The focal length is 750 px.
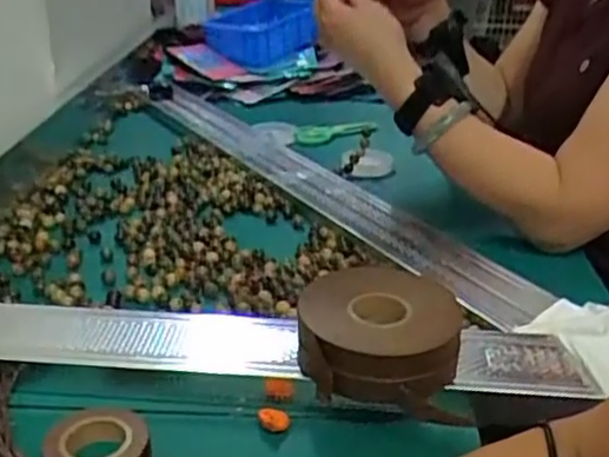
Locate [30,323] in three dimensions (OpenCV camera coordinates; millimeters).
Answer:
(-204, 70, 550)

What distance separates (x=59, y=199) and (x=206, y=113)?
315 mm

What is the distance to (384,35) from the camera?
81.1 centimetres

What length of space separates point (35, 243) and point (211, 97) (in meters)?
0.492

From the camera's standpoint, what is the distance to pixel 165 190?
2.754ft

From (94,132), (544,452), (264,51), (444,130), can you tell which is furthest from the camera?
(264,51)

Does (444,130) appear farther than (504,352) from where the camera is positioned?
Yes

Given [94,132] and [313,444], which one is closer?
[313,444]

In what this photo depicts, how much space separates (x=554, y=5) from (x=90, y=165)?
57.8 centimetres

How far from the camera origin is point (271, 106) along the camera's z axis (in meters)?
1.143

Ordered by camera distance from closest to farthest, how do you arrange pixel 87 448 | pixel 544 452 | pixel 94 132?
1. pixel 544 452
2. pixel 87 448
3. pixel 94 132

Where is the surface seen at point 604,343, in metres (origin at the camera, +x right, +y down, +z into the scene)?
(0.220, 0.084, 0.548)

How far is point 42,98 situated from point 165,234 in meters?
0.673

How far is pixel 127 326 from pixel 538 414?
295mm

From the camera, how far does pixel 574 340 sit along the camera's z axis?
1.798ft

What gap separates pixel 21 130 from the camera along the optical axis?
1.380 meters

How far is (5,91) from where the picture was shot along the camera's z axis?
1.253 meters

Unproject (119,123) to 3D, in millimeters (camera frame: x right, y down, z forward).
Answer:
(-256, -145, 1043)

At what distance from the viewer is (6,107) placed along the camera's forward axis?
4.256 feet

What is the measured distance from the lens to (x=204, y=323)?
552mm

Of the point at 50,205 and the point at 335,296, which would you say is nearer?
the point at 335,296

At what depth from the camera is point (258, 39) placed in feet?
4.016

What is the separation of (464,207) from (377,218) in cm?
9.4
